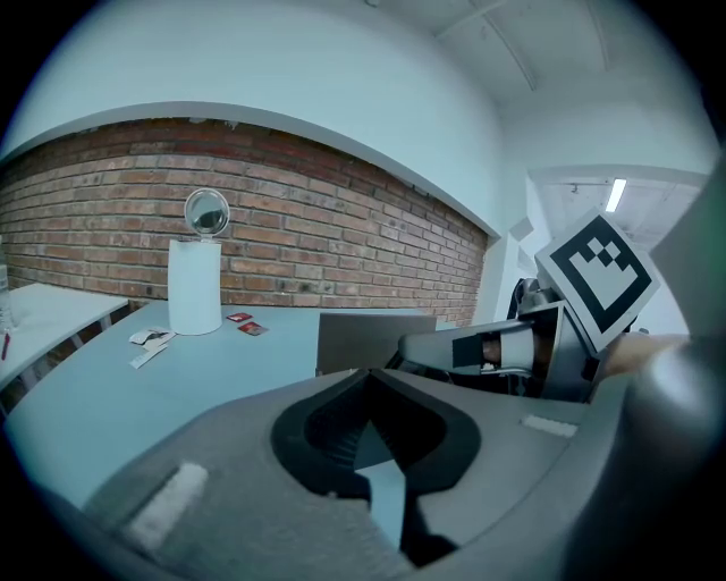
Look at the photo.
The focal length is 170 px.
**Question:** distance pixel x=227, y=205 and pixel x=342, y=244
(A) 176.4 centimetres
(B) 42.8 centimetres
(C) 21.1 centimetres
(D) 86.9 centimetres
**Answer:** B

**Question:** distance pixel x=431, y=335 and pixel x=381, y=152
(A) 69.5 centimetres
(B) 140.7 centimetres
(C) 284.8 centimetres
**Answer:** A

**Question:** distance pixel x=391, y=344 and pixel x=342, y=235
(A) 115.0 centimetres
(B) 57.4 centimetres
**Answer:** B

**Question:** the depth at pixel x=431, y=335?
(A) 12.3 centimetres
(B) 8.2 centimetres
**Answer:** A

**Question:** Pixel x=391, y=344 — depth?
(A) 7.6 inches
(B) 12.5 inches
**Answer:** A

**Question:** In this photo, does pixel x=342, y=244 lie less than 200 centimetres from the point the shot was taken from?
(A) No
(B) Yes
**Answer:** B

